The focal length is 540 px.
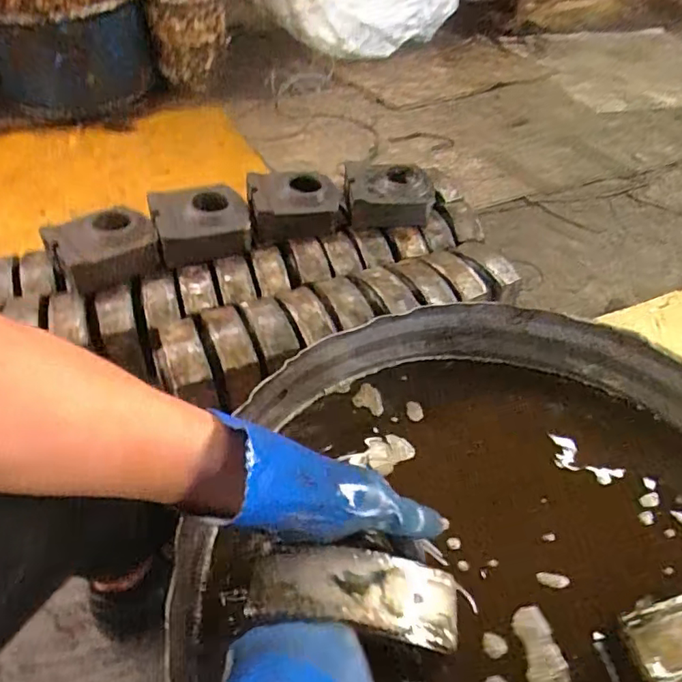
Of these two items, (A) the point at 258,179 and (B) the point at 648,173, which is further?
(B) the point at 648,173

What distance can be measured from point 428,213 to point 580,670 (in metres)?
0.95

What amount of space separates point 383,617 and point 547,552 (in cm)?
21.0

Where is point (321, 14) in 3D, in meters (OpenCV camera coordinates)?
(-0.089, -1.489, 2.483)

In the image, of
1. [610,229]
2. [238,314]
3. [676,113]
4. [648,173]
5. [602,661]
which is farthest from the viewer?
[676,113]

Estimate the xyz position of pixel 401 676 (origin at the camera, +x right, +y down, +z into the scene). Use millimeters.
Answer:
(51, 285, 462)

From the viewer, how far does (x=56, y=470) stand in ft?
1.10

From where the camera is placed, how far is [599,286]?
55.14 inches

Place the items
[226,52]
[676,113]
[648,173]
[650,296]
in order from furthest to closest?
[226,52] → [676,113] → [648,173] → [650,296]

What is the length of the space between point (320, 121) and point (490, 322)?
64.75 inches

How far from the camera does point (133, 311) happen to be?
1043 millimetres

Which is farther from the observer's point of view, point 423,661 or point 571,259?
point 571,259

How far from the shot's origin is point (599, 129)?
6.776 ft

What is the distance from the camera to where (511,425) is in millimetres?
635

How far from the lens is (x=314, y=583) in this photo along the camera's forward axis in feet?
1.36

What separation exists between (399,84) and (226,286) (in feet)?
5.71

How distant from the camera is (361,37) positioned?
2.56 meters

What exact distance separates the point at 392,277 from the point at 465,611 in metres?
0.69

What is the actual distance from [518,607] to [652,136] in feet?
6.87

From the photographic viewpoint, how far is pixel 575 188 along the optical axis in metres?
1.75

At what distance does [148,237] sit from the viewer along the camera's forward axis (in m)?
1.08

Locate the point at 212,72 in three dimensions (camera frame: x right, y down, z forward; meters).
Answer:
(-0.588, -1.228, 2.490)
